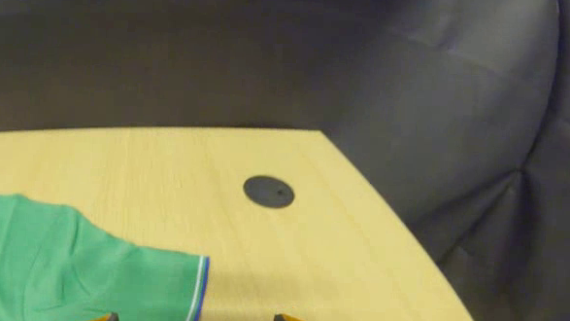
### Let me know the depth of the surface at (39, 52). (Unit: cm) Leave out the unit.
23.4

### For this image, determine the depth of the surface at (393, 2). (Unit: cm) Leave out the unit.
32.3

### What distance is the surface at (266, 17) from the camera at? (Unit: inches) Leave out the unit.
12.0

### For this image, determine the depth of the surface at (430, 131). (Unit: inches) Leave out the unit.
16.8

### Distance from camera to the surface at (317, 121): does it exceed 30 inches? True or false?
false

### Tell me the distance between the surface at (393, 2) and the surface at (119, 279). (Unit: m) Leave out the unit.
0.430

